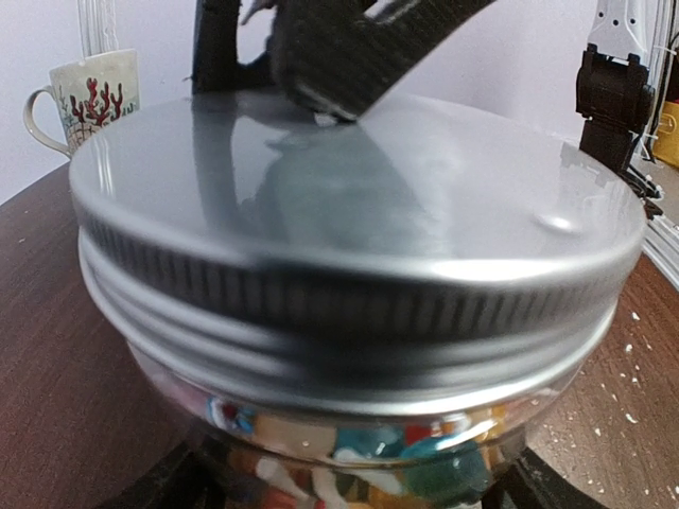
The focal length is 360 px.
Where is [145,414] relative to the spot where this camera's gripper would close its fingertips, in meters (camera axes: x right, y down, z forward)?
(-0.082, 0.006, 0.025)

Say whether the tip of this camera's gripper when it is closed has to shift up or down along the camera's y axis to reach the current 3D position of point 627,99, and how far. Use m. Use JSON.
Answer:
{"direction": "up", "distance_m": 0.221}

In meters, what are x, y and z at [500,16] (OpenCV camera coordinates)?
(0.237, -0.390, 0.431)

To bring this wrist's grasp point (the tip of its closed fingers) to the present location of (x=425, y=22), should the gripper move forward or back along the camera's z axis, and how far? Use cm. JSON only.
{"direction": "back", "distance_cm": 4.7}

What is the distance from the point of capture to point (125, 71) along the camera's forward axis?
25.5 centimetres

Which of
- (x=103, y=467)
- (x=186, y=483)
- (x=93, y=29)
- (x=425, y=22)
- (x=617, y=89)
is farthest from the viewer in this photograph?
(x=93, y=29)

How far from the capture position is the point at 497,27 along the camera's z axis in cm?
44.3

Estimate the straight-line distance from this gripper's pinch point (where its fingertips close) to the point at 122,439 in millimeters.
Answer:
90

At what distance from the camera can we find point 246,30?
1.513 feet

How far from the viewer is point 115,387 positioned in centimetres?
12.7

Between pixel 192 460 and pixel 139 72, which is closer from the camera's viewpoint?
pixel 192 460

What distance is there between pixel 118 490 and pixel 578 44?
747 mm

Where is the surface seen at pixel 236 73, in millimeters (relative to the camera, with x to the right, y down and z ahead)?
(-29, -49, 80)

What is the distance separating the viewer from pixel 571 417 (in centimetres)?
11.7

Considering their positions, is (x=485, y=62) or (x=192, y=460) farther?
(x=485, y=62)

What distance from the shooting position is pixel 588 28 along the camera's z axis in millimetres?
423

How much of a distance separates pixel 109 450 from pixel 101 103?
0.962 feet

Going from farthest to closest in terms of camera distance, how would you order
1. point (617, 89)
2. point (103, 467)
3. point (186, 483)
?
point (617, 89) → point (103, 467) → point (186, 483)

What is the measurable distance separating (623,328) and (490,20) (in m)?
0.507

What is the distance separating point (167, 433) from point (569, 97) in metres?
0.700

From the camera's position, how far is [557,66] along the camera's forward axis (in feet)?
1.543

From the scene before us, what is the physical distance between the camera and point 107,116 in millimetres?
257

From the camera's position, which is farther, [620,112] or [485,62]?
[485,62]

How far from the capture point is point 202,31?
69 millimetres

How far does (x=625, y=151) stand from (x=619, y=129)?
0.086 ft

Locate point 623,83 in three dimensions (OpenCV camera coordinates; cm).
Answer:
(27.7, -18.4, 25.4)

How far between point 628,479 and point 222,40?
0.195m
